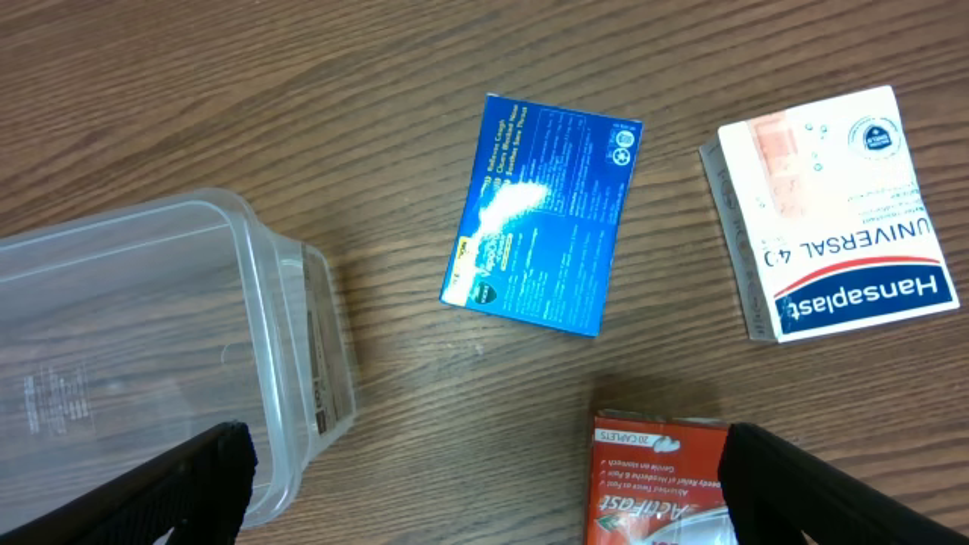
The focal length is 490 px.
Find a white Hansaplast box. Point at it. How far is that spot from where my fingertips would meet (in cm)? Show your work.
Where the fingertips would meet: at (479, 450), depth ≈ 9.5 cm
White Hansaplast box: at (833, 242), depth ≈ 22.5 cm
Ahead = object depth - fingertip depth = 22.5 - 9.5 = 13.0 cm
Right of the fingertips ≈ 16.3 cm
Down from the fingertips ≈ -4.8 cm
Straight-line distance = sqrt(ahead^2 + right^2 + down^2) = sqrt(13.0^2 + 16.3^2 + (-4.8)^2) = 21.4 cm
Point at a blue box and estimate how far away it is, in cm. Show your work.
Location: (530, 265)
Edge pixels: (518, 318), (563, 109)
Size in the image = sqrt((563 - 518)^2 + (318 - 109)^2) = 214 px
Actual size ≈ 11.0 cm
Depth = focal length * actual size / size in the image = 490 * 11.0 / 214 = 25.2 cm
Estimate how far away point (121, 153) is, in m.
0.31
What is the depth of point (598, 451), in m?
0.23
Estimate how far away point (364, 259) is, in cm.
28.9
